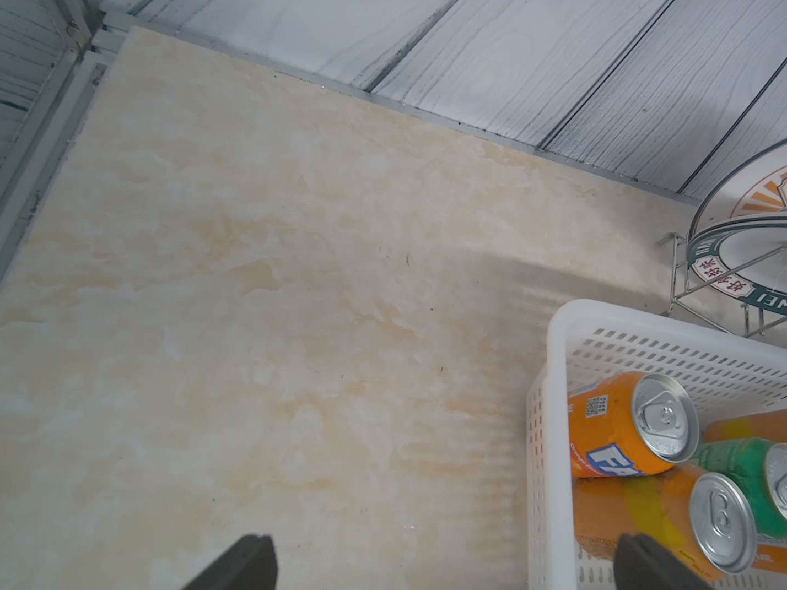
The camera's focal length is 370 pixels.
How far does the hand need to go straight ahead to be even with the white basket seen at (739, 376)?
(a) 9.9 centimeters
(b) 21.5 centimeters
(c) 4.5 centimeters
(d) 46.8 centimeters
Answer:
b
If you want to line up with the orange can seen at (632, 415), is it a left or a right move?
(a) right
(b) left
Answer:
a
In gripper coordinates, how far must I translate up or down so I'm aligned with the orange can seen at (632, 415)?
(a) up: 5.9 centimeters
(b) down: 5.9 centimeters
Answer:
b
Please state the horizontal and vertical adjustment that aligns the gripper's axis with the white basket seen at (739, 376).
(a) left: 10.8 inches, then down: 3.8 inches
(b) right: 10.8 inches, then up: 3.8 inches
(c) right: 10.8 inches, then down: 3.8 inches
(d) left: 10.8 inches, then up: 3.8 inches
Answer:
c
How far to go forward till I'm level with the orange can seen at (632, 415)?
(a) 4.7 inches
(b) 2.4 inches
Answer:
a
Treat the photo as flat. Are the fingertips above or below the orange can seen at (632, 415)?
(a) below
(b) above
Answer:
a
